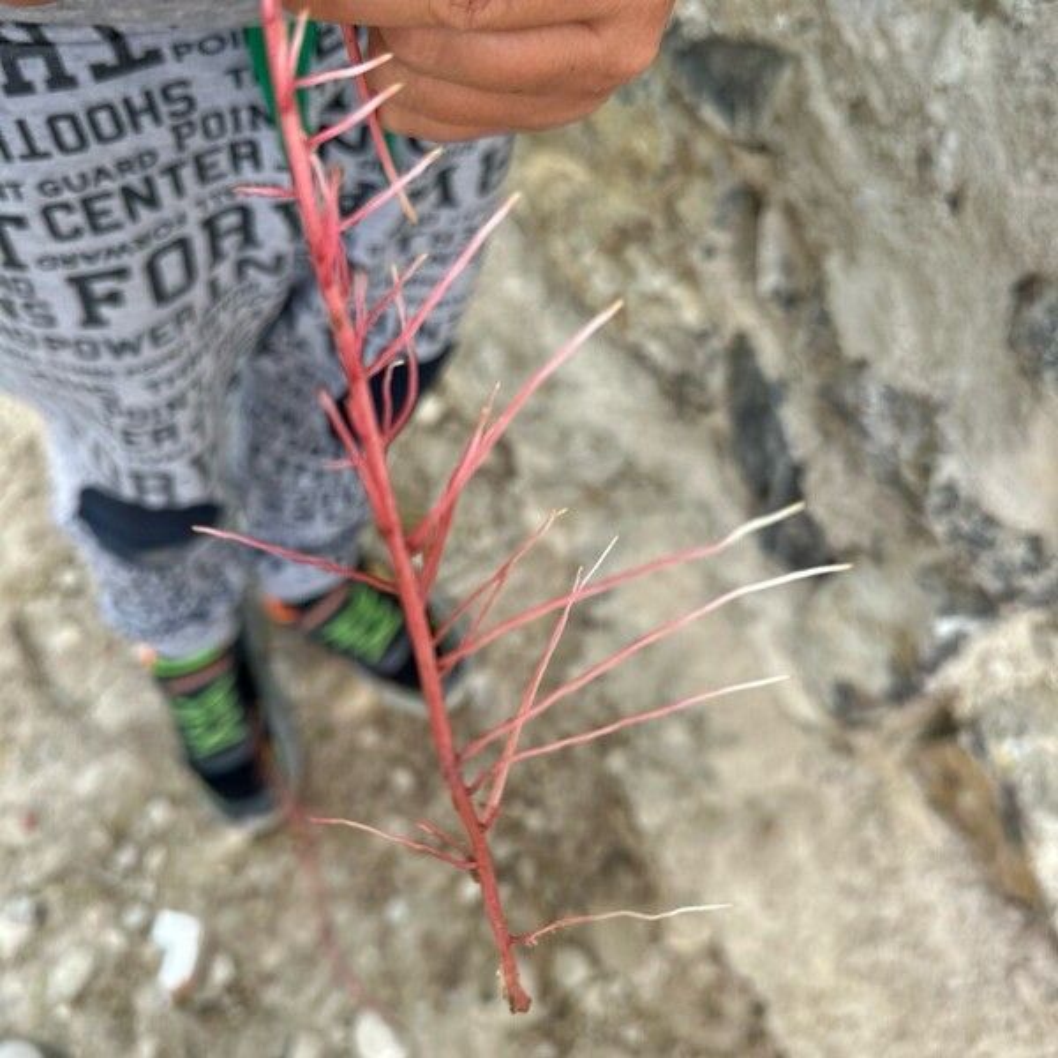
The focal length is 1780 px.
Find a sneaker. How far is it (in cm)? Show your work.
Location: (233, 729)
Edges: (203, 651), (270, 827)
Span in pixels = sqrt((270 - 203)^2 + (827 - 651)^2) = 188 px
True span ≈ 14.9 cm
Depth = focal length * true span / span in pixels = 1780 * 14.9 / 188 = 141.1 cm
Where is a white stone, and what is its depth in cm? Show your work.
Location: (177, 951)
Edges: (175, 912), (178, 997)
Span in pixels = sqrt((178 - 175)^2 + (997 - 912)^2) = 85 px
True span ≈ 6.6 cm
Depth = focal length * true span / span in pixels = 1780 * 6.6 / 85 = 138.2 cm
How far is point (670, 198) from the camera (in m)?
1.341
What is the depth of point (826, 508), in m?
1.291
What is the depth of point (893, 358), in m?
1.170
